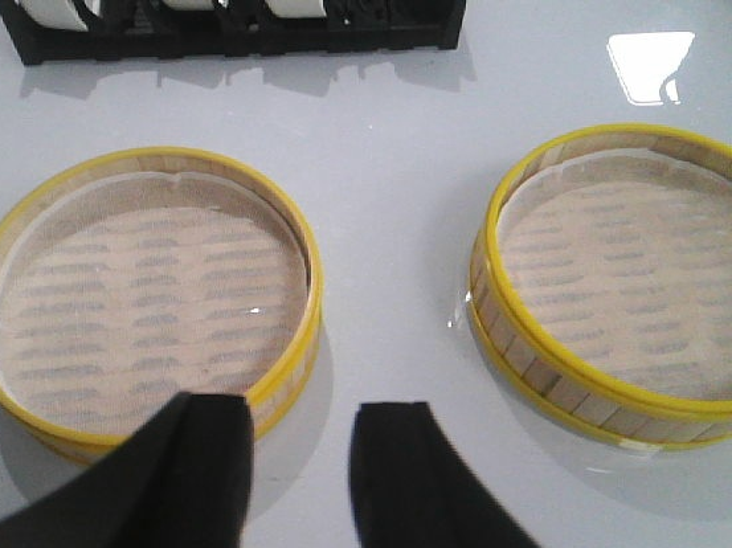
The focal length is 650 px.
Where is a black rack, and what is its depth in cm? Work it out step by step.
Pixel: (133, 27)
Opposite edges: (9, 32), (458, 32)
Apparent size = 458 − 9 = 449 px
True size ≈ 39.7 cm
Depth = focal length × true size ÷ apparent size = 650 × 39.7 ÷ 449 = 57.5 cm
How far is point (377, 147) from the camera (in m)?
0.543
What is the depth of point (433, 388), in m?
0.431
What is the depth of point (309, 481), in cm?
40.2
